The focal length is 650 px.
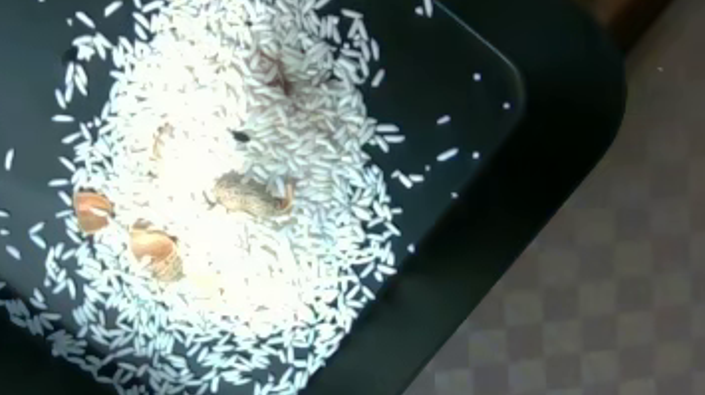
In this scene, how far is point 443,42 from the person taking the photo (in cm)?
20.8

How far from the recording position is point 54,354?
0.20m

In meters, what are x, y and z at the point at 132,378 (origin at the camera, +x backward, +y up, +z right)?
(-0.209, -0.062, -0.075)

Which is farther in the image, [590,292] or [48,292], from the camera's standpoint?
[590,292]

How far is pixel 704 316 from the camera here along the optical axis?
23.6 centimetres

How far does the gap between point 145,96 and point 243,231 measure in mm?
52

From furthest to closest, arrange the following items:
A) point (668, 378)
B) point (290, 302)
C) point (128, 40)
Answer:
point (668, 378) > point (290, 302) > point (128, 40)

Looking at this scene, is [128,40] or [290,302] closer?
[128,40]

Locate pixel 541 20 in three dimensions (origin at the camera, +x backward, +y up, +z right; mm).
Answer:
(-186, 48, 50)

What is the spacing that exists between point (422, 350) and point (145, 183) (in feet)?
0.32

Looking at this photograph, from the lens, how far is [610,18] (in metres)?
0.22

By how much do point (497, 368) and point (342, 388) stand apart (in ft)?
0.18

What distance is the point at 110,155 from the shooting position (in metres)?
0.20

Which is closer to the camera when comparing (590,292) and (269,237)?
(269,237)

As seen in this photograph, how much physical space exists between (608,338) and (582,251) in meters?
0.03

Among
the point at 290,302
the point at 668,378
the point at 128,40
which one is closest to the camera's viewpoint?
the point at 128,40

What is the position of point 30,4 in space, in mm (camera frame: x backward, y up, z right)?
(-187, 59, -99)

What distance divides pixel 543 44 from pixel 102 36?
0.13 meters

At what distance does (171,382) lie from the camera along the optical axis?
21.2 centimetres

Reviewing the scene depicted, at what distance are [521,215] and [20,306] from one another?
160 millimetres

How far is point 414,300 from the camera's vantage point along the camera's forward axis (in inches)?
8.20

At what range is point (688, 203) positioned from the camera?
9.02 inches

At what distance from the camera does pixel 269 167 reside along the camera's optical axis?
197 millimetres
